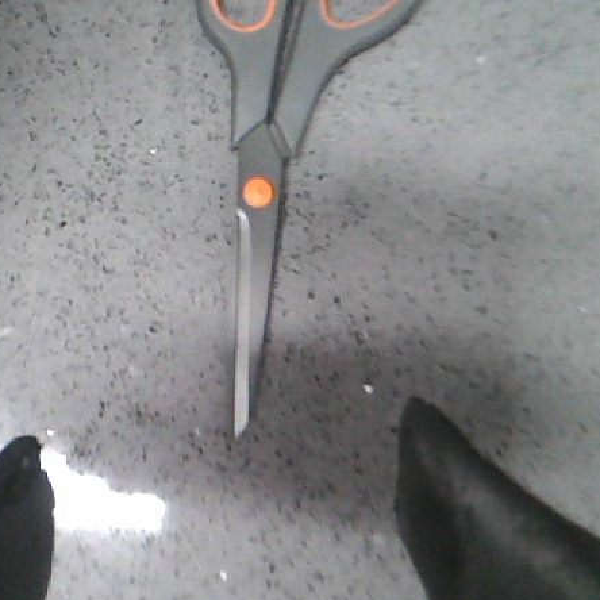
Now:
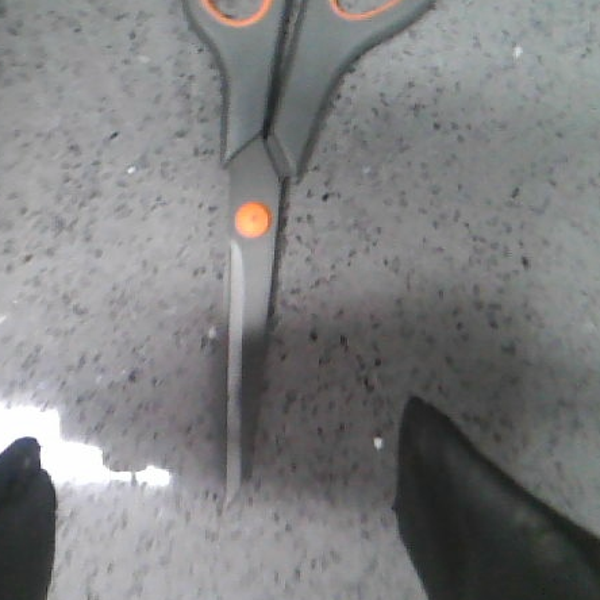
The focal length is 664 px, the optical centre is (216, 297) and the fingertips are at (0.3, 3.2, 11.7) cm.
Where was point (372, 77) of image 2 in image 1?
[358, 78]
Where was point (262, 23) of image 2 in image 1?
[265, 31]
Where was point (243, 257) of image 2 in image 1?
[250, 226]
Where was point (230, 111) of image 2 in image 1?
[238, 102]
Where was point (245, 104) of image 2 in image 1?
[251, 96]
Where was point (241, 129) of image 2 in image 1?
[247, 116]
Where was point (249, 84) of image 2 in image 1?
[254, 79]
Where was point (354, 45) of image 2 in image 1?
[343, 49]
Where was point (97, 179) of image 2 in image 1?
[124, 158]
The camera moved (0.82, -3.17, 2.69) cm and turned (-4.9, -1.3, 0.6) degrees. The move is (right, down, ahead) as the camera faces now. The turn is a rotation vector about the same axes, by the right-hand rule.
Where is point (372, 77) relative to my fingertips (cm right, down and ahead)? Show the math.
Match in image 1: (358, 78)
Lens distortion: small
Without the rotation = (358, 78) rotated by (4.9, 1.3, -0.6) degrees = (376, 10)
Parallax in y = 10 − 77 = -67 px
Pixels from centre = 10 − 297 = -287 px
Depth = (focal length × move down − pixels from centre × move ahead) ÷ parallax = (664 × (-3.17) − (-287) × 2.69) ÷ (-67) = (-2104.88 − (-772.03)) ÷ (-67) = -1332.85 ÷ (-67) = 19.9 cm
Right of the camera = (x − centre x) × depth ÷ focal length = (372 − 216) × 19.9 ÷ 664 = 4.7 cm
Down from the camera = (y − centre y) × depth ÷ focal length = (77 − 297) × 19.9 ÷ 664 = -6.6 cm
From the fingertips = (right, down, depth) − fingertips = (4.7, -6.6, 19.9) − (0.3, 3.2, 11.7) = (4.4, -9.8, 8.2) cm
Would the fingertips close on that exact spot? no
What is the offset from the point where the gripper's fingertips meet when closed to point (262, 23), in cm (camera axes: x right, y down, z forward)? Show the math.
Match in image 1: (265, 31)
Lens distortion: small
Without the rotation = (265, 31) rotated by (4.9, 1.3, -0.6) degrees = (279, -39)
Parallax in y = -39 − 23 = -62 px
Pixels from centre = -39 − 297 = -336 px
Depth = (focal length × move down − pixels from centre × move ahead) ÷ parallax = (664 × (-3.17) − (-336) × 2.69) ÷ (-62) = (-2104.88 − (-903.84)) ÷ (-62) = -1201.04 ÷ (-62) = 19.4 cm
Right of the camera = (x − centre x) × depth ÷ focal length = (262 − 216) × 19.4 ÷ 664 = 1.3 cm
Down from the camera = (y − centre y) × depth ÷ focal length = (23 − 297) × 19.4 ÷ 664 = -8.0 cm
From the fingertips = (right, down, depth) − fingertips = (1.3, -8.0, 19.4) − (0.3, 3.2, 11.7) = (1.0, -11.2, 7.7) cm
Would the fingertips close on that exact spot? no
